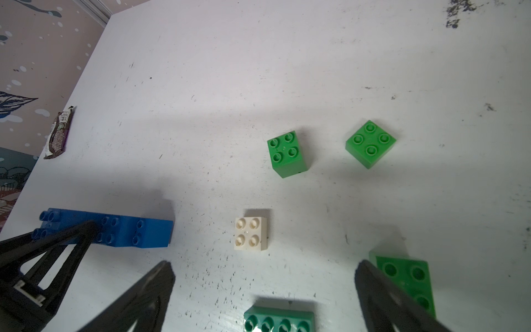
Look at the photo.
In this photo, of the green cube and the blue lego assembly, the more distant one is the blue lego assembly.
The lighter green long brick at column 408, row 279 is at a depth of 13 cm.
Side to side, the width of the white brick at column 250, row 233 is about 4 cm.
